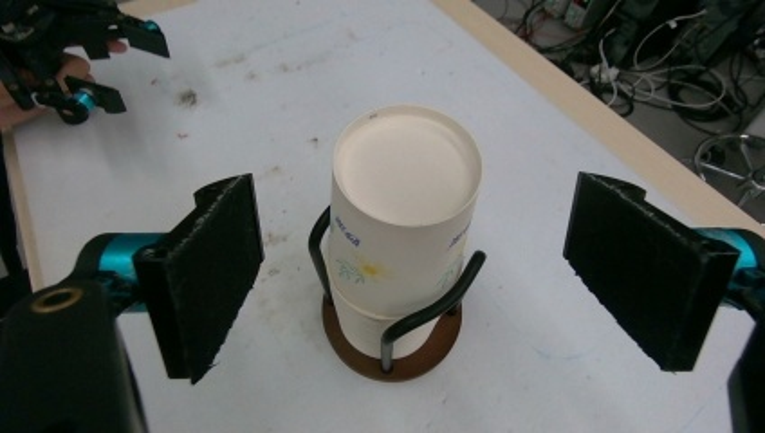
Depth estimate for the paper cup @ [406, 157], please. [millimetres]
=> 151
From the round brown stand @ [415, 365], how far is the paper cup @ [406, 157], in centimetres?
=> 18.1
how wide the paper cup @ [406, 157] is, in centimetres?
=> 5.3
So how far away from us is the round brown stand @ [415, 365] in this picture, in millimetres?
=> 278
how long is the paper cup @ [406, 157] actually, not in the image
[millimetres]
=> 95
